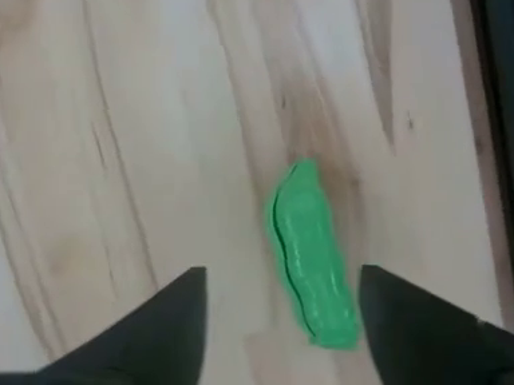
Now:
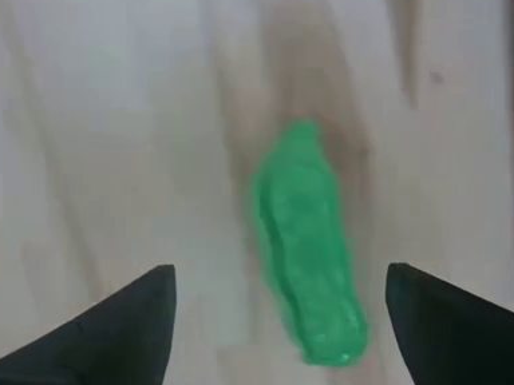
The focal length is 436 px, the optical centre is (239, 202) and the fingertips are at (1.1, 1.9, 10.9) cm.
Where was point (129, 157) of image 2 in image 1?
[178, 185]
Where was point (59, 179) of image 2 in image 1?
[131, 201]
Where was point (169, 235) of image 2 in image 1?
[205, 244]
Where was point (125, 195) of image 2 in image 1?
[175, 213]
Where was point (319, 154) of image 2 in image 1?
[315, 183]
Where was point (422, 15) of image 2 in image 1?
[396, 79]
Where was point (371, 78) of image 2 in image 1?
[358, 126]
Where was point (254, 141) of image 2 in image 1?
[269, 174]
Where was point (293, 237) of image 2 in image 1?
[296, 247]
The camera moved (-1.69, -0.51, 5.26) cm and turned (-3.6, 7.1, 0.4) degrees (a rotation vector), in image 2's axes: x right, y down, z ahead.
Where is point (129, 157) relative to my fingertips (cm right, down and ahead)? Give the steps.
In image 1: (178, 185)
Lens distortion: small
Corrected for the turn = (178, 185) rotated by (3.6, -7.1, -0.4) degrees = (121, 157)
Shift in x = 121 - 129 = -8 px, too small to triangulate
Depth by eye ≈ 15.3 cm
Right of the camera = (x - centre x) · depth / focal length = (129 - 239) · 15.3 / 436 = -3.9 cm
Down from the camera = (y - centre y) · depth / focal length = (157 - 202) · 15.3 / 436 = -1.6 cm
From the fingertips = (right, down, depth) - fingertips = (-3.9, -1.6, 15.3) - (1.1, 1.9, 10.9) = (-5.0, -3.5, 4.4) cm
Would closing now pinch that exact spot? no
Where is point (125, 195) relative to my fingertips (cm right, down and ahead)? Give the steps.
In image 1: (175, 213)
Lens distortion: small
Corrected for the turn = (175, 213) rotated by (3.6, -7.1, -0.4) degrees = (118, 186)
Shift in y = 186 - 195 = -9 px, too small to triangulate
Depth by eye ≈ 15.7 cm
Right of the camera = (x - centre x) · depth / focal length = (125 - 239) · 15.7 / 436 = -4.1 cm
Down from the camera = (y - centre y) · depth / focal length = (195 - 202) · 15.7 / 436 = -0.3 cm
From the fingertips = (right, down, depth) - fingertips = (-4.1, -0.3, 15.7) - (1.1, 1.9, 10.9) = (-5.2, -2.2, 4.8) cm
Would closing now pinch that exact spot? no
